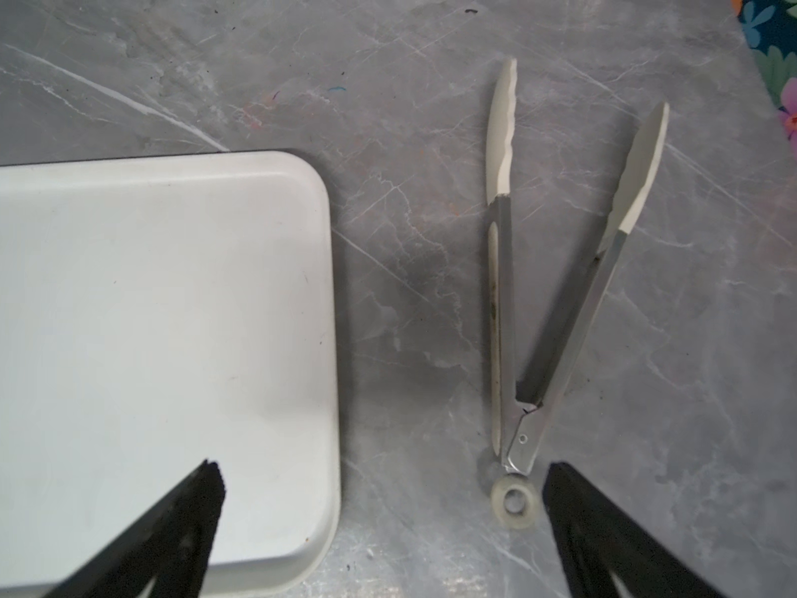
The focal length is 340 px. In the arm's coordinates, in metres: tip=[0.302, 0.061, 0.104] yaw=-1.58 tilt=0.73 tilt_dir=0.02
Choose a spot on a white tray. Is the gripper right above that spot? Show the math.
White tray: pixel (108, 341)
Where the gripper would land: (381, 434)
Gap right in the picture ≈ -0.156 m
Gap up in the picture ≈ 0.048 m
Picture right, in the arm's axes = (cos(yaw), sin(yaw)) = (cos(-1.58), sin(-1.58)) = (-0.009, -1.000)
Picture up, in the arm's axes = (-sin(yaw), cos(yaw)) = (1.000, -0.009)
Move = gap right · picture right + gap up · picture up = -0.156 · (-0.009, -1.000) + 0.048 · (1.000, -0.009) = (0.049, 0.156) m
New position = tip + move = (0.302, 0.061) + (0.049, 0.156) = (0.351, 0.217) m
Distance to move = √(0.049² + 0.156²) = 0.164 m
Lined up (within 0.02 m)? 0.164 ≥ 0.02, so no
